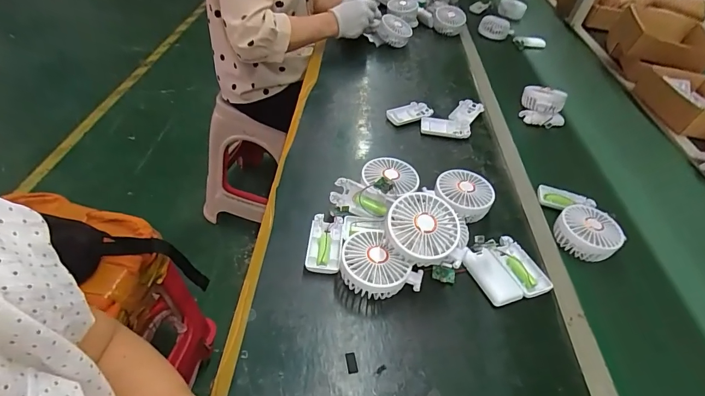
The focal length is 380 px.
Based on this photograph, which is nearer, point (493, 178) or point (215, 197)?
point (493, 178)

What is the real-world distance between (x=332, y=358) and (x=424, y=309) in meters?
0.135

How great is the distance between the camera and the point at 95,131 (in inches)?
65.00

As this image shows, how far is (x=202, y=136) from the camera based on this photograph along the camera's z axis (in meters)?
1.539

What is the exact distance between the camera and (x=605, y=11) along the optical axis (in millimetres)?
1327

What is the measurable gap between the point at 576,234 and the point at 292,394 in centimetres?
45.6

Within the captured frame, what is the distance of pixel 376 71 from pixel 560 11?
1.004 m

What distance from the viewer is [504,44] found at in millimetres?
1163

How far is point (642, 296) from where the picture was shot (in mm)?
571

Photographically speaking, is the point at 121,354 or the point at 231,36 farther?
the point at 231,36

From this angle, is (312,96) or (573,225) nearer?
(573,225)

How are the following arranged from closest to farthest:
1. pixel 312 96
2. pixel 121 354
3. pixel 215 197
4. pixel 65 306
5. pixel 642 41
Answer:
pixel 65 306 → pixel 121 354 → pixel 312 96 → pixel 642 41 → pixel 215 197

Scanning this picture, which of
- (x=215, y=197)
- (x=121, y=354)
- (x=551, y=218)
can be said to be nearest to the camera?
(x=121, y=354)

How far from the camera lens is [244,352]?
407 millimetres

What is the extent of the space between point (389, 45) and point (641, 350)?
84.9 cm

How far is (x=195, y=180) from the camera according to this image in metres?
1.570

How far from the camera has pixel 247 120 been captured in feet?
3.656

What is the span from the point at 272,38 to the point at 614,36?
1159 mm

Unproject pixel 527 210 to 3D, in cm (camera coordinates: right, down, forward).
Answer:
(28.3, 2.1, 62.1)

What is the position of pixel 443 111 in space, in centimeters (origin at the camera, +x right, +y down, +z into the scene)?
(19.1, -18.2, 81.2)

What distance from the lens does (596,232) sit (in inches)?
21.92

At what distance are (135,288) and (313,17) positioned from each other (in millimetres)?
690

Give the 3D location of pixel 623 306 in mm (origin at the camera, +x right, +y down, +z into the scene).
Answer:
(404, 163, 567)
